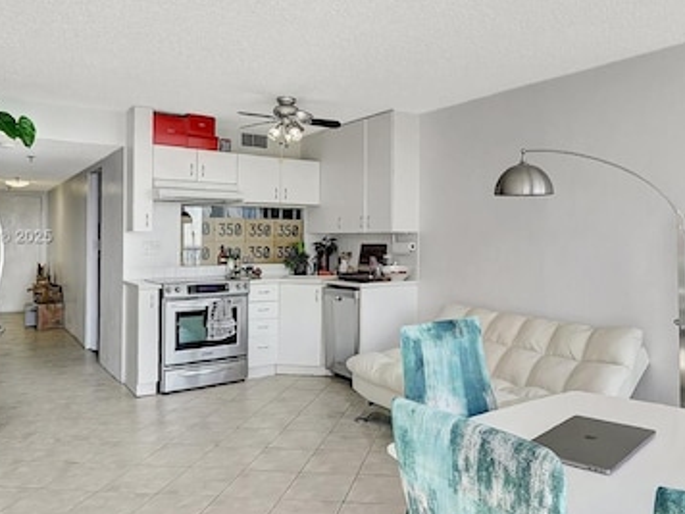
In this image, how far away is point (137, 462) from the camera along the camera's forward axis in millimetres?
3576

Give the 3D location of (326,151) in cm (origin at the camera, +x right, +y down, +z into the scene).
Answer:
(-15, -116, 612)

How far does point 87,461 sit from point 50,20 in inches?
99.4

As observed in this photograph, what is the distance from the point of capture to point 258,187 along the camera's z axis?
5.84 meters

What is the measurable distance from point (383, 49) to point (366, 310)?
2.40 m

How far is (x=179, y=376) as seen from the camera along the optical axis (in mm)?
5069

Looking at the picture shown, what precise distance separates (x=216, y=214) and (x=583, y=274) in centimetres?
390

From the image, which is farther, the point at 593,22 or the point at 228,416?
the point at 228,416

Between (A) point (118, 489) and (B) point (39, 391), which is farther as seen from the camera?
(B) point (39, 391)

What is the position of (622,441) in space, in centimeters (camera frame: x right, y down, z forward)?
(85, 56, 159)

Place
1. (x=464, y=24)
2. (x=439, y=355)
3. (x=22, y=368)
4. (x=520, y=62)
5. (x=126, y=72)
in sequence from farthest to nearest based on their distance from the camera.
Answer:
(x=22, y=368) → (x=126, y=72) → (x=520, y=62) → (x=464, y=24) → (x=439, y=355)

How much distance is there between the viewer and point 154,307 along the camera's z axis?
198 inches

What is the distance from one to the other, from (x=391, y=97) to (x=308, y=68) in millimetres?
955

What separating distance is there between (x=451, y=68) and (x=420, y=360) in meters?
2.22

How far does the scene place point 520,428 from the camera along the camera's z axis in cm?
180

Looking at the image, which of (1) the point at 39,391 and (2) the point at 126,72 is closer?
(2) the point at 126,72

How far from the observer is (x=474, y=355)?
2.42 m

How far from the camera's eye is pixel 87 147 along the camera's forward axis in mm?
5421

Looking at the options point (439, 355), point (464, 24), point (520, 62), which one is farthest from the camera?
point (520, 62)

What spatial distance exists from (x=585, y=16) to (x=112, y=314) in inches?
196

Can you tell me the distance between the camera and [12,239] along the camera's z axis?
10109mm

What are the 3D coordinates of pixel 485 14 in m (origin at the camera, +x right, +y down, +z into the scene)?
(0.73, -1.23, 2.69)

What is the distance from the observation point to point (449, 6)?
262 cm
